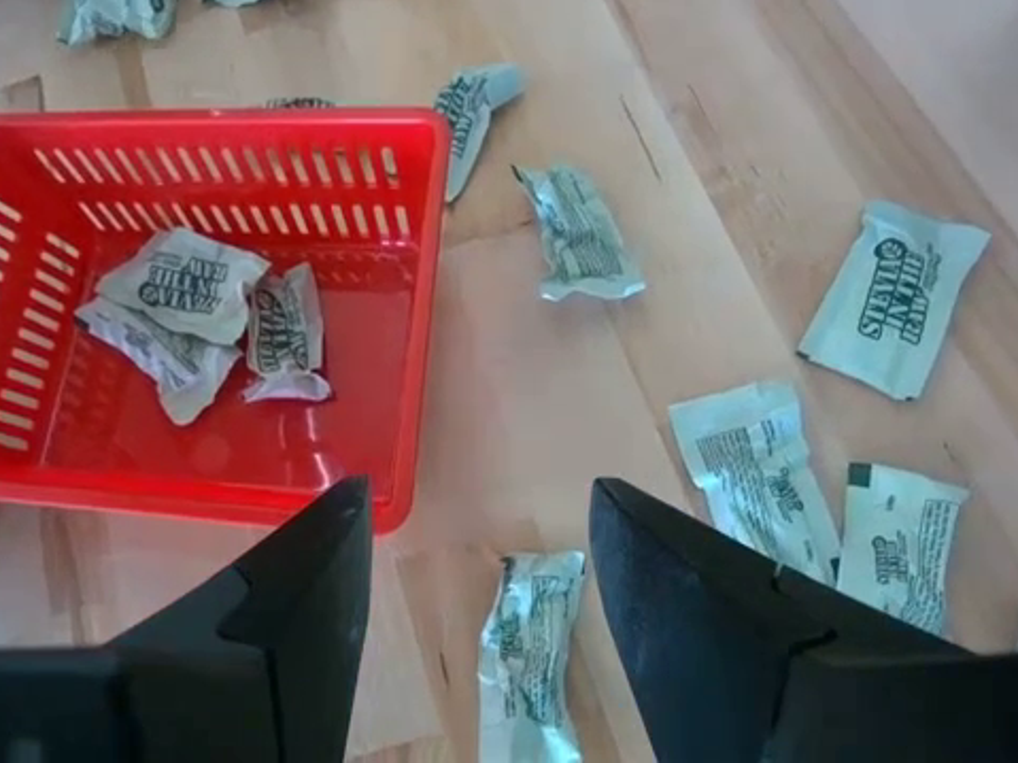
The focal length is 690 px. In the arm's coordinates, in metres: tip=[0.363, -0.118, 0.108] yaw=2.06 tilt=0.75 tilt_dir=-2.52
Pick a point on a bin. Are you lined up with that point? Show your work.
Bin: pixel (372, 424)
Spot straight below the gripper: (500, 579)
Offset right in the image: about -0.038 m
Offset up in the image: about 0.048 m
Image right, in the arm's axes = (cos(yaw), sin(yaw)) = (cos(2.06), sin(2.06)) = (-0.470, 0.883)
Image up, in the arm's axes = (-sin(yaw), cos(yaw)) = (-0.883, -0.470)
Move = offset right * image right + offset up * image up = -0.038 * (-0.470, 0.883) + 0.048 * (-0.883, -0.470) = (-0.025, -0.056) m
Target = tip + move = (0.363, -0.118) + (-0.025, -0.056) = (0.338, -0.174) m
Length of the move = sqrt((-0.025)^2 + (-0.056)^2) = 0.061 m
Lined up (within 0.02 m)? 0.061 >= 0.02, so no
